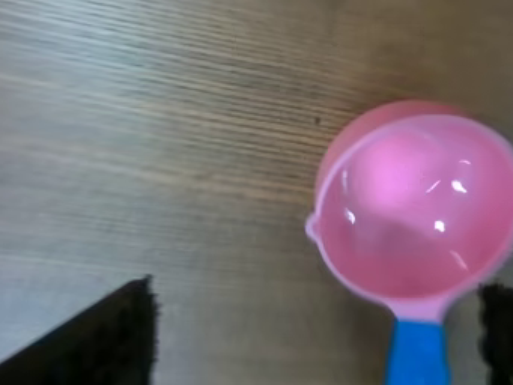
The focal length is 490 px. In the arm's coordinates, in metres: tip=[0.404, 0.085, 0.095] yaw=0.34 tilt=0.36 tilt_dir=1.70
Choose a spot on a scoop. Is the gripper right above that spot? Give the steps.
Scoop: at (423, 212)
Spot straight below the gripper: (306, 187)
Error right in the image: about 0.050 m
Error up in the image: about -0.010 m
Image right, in the arm's axes = (cos(yaw), sin(yaw)) = (cos(0.34), sin(0.34)) = (0.943, 0.333)
Image up, in the arm's axes = (-sin(yaw), cos(yaw)) = (-0.333, 0.943)
Move = error right * image right + error up * image up = 0.050 * (0.943, 0.333) + (-0.010) * (-0.333, 0.943) = (0.050, 0.007) m
New position = tip + move = (0.404, 0.085) + (0.050, 0.007) = (0.454, 0.092) m
Length of the move = sqrt(0.050^2 + 0.007^2) = 0.050 m
Lined up (within 0.02 m)? 0.050 >= 0.02, so no
